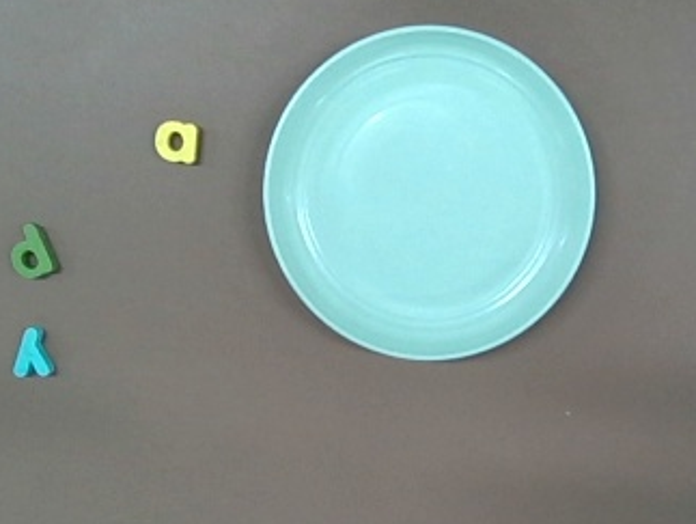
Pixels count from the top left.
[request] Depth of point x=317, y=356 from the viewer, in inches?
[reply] That's 22 in.
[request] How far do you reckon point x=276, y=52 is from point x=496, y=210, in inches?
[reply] Just about 6 in.
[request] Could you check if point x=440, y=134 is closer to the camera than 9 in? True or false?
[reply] false
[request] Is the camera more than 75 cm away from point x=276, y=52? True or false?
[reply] false
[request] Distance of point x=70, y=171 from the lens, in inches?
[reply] About 22 in.
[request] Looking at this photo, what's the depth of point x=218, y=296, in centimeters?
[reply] The depth is 55 cm.
